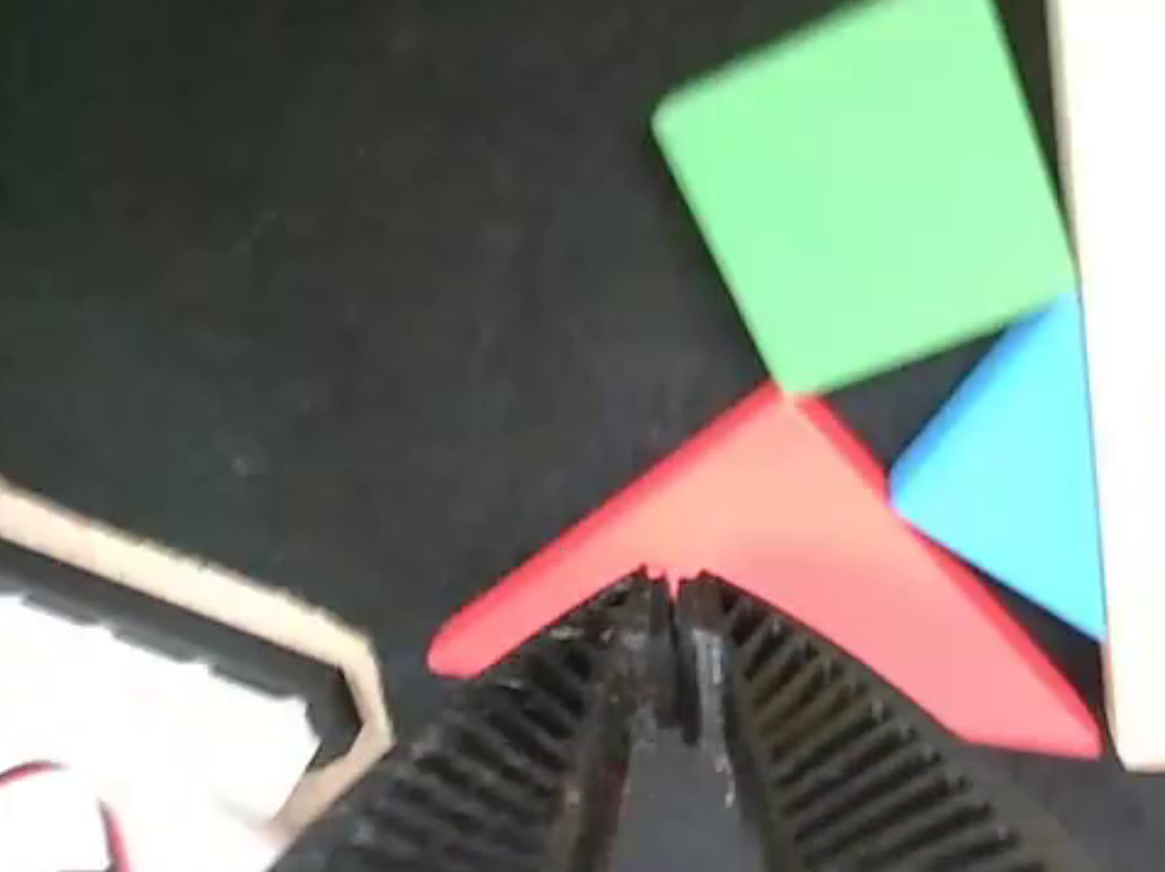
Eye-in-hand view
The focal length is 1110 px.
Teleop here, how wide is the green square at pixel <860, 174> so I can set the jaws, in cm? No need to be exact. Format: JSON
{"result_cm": 4}

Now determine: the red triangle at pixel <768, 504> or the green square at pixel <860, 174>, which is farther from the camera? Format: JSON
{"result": "red triangle"}

